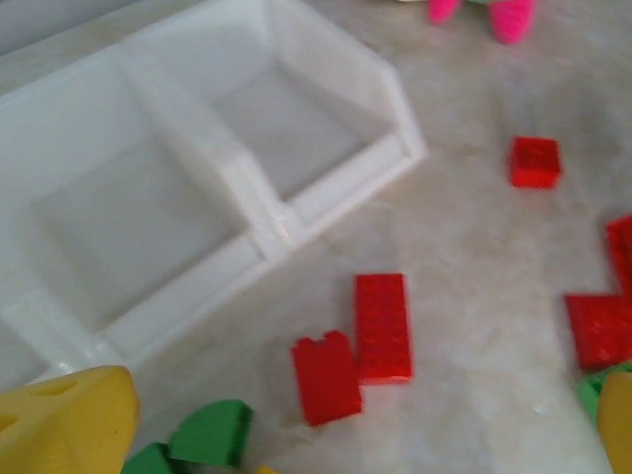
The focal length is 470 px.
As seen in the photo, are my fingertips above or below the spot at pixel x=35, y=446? Above.
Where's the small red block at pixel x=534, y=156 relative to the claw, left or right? Right.
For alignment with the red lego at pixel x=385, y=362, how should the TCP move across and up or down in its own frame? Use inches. Right 0.4 inches, down 4.4 inches.
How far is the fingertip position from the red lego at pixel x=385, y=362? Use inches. Roughly 6.7 inches.
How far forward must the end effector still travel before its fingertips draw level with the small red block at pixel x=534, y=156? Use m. Roughly 0.254 metres.
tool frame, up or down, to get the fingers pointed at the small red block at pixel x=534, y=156 Down.
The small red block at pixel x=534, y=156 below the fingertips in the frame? No.
